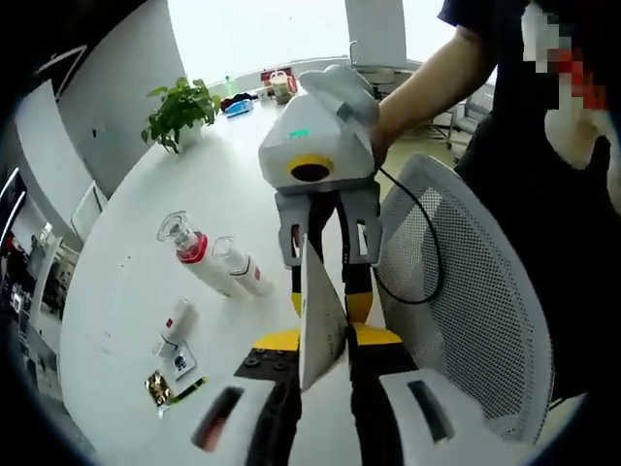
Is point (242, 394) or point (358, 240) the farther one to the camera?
point (358, 240)

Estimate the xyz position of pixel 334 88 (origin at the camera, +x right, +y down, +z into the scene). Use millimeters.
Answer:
(12, -86, 101)

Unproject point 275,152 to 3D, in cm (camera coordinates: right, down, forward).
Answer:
(-2.2, -4.4, 10.6)

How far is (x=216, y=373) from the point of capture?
0.22 m

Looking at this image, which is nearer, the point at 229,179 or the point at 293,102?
the point at 293,102

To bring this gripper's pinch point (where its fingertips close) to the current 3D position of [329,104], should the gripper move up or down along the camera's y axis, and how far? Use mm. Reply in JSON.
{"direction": "up", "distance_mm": 126}

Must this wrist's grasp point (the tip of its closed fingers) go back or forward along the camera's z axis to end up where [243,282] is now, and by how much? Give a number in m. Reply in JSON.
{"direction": "forward", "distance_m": 0.120}

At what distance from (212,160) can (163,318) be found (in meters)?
0.52

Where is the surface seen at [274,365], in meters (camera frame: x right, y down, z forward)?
(-0.016, 0.052, 0.067)

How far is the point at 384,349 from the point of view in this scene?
0.07 metres

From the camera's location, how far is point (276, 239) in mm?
361

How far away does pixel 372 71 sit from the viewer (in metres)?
1.40

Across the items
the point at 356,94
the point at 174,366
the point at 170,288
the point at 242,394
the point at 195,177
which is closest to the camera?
the point at 242,394

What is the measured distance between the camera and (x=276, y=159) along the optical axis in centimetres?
10.9

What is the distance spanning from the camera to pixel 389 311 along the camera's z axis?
0.28m

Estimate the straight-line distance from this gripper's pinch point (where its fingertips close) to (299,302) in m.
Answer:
0.04

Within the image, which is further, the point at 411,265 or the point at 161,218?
the point at 161,218

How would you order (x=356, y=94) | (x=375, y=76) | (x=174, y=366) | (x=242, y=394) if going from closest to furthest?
(x=242, y=394), (x=356, y=94), (x=174, y=366), (x=375, y=76)

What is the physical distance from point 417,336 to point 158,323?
0.44 metres

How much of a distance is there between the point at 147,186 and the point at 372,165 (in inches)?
34.80

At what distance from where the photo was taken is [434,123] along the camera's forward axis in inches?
80.62

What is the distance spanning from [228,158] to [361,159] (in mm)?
592

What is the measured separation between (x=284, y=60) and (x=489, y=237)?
7.654 ft

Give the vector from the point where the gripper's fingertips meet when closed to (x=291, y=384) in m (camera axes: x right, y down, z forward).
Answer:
(-0.006, 0.004, -0.066)

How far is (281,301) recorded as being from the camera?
0.947 ft

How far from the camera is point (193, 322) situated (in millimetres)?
276

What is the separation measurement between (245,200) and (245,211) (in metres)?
0.04
